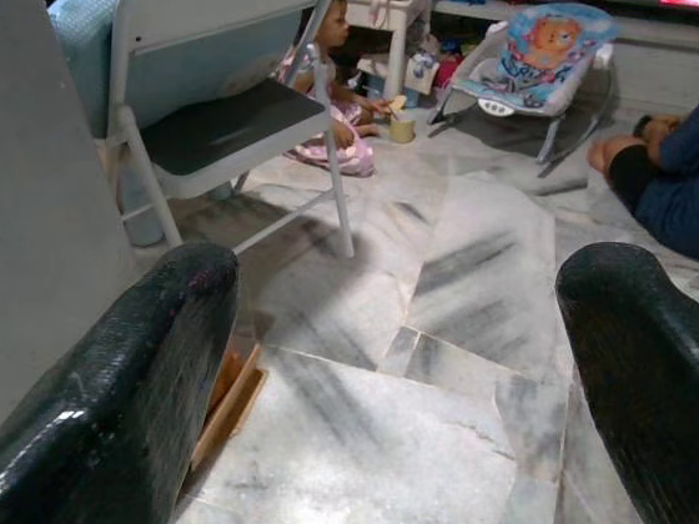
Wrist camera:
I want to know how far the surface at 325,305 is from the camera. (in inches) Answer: 43.9 inches
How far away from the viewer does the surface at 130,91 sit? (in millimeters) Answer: 728 millimeters
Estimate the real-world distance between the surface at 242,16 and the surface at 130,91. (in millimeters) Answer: 205 millimeters
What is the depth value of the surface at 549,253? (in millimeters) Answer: 1273 millimeters
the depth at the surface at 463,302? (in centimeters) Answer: 113.4 centimeters
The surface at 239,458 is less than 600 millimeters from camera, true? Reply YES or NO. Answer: NO
